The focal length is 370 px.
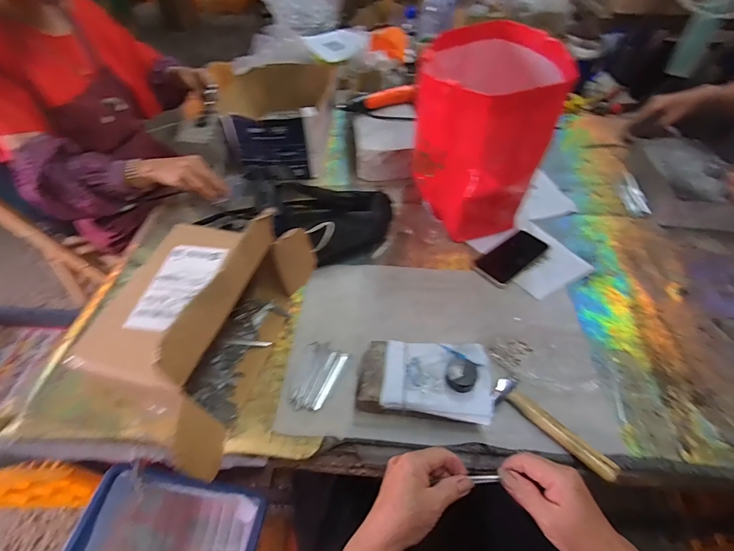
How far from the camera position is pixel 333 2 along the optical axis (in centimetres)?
208.8

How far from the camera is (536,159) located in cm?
59.1

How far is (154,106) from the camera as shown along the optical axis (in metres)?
0.991

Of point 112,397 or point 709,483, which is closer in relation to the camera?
point 709,483

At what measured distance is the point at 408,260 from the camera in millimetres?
676

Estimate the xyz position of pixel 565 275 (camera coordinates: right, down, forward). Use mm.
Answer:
(350, 1, 652)

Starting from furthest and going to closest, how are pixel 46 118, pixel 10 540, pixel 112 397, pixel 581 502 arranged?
pixel 10 540
pixel 46 118
pixel 112 397
pixel 581 502

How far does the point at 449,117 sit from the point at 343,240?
0.968 ft

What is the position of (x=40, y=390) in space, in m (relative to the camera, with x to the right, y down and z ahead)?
(-0.468, 0.165, 0.529)

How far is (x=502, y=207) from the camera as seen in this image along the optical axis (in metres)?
0.667

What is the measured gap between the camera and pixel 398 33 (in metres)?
1.006

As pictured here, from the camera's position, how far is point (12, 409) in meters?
0.519

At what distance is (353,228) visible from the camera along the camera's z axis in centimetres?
71.6

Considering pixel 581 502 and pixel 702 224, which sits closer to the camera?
pixel 581 502

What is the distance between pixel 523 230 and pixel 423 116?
0.287 m

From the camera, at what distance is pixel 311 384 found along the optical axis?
20.42 inches

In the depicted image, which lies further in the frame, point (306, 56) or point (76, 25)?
point (306, 56)

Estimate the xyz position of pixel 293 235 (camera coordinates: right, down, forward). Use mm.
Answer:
(-106, -57, 531)

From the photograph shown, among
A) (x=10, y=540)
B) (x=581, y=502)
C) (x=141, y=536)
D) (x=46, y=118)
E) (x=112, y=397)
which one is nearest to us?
(x=581, y=502)

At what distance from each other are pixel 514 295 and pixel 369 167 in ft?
1.391

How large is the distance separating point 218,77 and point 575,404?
3.272ft

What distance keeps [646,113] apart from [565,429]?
0.802 meters

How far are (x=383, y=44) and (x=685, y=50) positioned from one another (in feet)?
3.080
